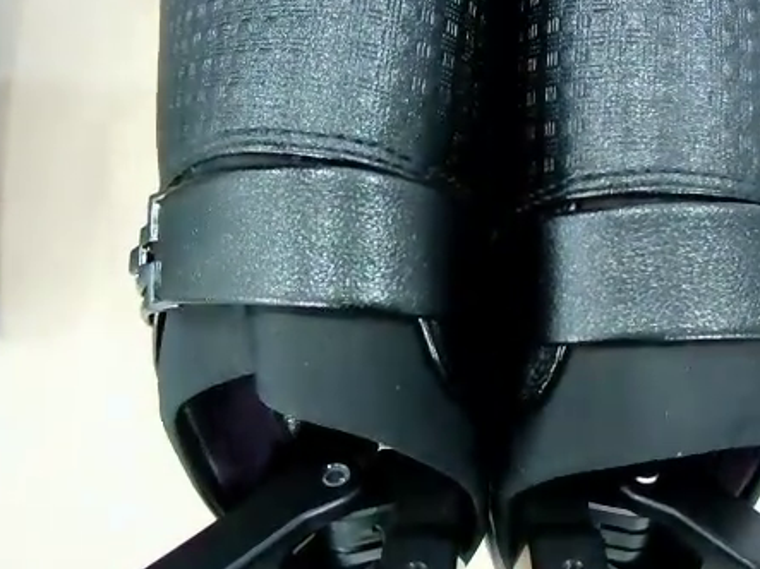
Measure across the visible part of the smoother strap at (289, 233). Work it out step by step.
Actual span ~ 2.3 cm
Edges: (288, 306), (290, 168)
Span in pixels = sqrt((290 - 288)**2 + (306 - 168)**2) = 138 px
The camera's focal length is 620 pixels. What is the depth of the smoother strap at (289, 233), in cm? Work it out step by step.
Depth = focal length * actual span / span in pixels = 620 * 2.3 / 138 = 10.3 cm
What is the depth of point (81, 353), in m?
0.286
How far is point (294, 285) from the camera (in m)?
0.098
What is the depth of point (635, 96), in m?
0.101
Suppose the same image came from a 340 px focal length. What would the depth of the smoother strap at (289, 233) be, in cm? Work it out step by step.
Depth = focal length * actual span / span in pixels = 340 * 2.3 / 138 = 5.7 cm
